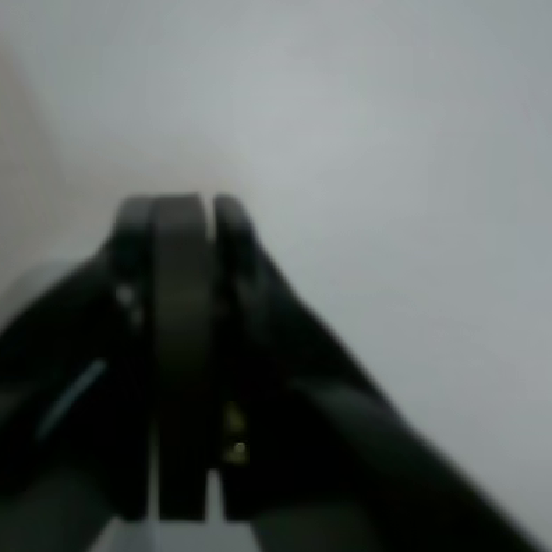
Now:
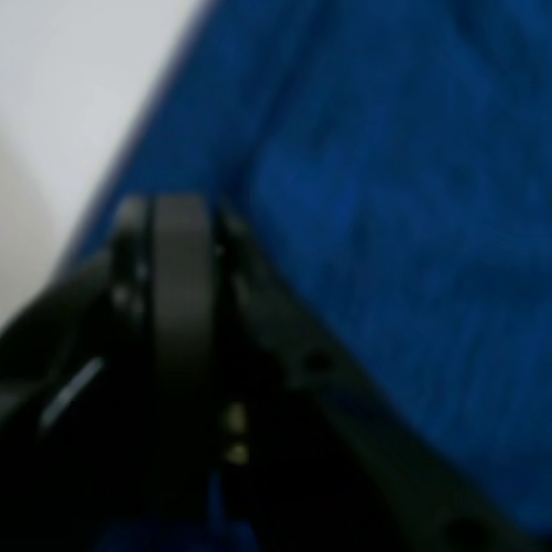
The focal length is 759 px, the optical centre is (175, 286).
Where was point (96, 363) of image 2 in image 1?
on the gripper
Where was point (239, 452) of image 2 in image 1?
on the gripper
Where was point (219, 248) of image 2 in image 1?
on the gripper
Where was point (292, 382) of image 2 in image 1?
on the gripper
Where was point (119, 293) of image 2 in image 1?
on the gripper
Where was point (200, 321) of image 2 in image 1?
on the gripper
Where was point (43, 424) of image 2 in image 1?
on the gripper
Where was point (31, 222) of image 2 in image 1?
out of view
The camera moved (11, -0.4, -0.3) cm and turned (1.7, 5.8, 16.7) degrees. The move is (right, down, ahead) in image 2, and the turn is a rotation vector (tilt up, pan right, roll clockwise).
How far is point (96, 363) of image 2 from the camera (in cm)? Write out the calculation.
In image 1: it moves with the camera, so can't triangulate
Estimated depth ≈ 8.6 cm
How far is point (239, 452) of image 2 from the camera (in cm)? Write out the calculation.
In image 1: it moves with the camera, so can't triangulate
Estimated depth ≈ 9.7 cm
